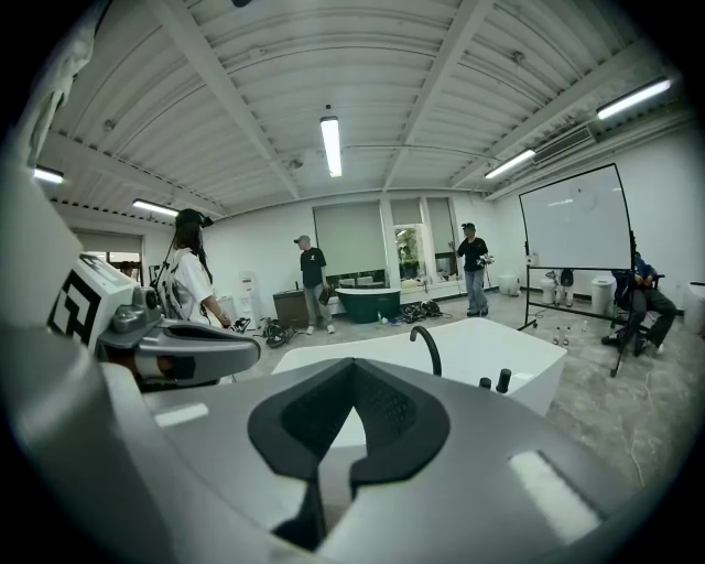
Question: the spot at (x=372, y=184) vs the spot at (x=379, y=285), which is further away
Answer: spot at (x=379, y=285)

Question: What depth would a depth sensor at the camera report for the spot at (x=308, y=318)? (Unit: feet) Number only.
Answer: 9.4

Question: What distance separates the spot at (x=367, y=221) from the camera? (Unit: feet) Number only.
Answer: 11.8

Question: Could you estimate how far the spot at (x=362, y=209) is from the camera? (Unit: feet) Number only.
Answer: 11.7

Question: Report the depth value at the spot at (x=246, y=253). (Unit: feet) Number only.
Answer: 11.1

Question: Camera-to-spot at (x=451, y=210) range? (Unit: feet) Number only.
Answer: 11.7

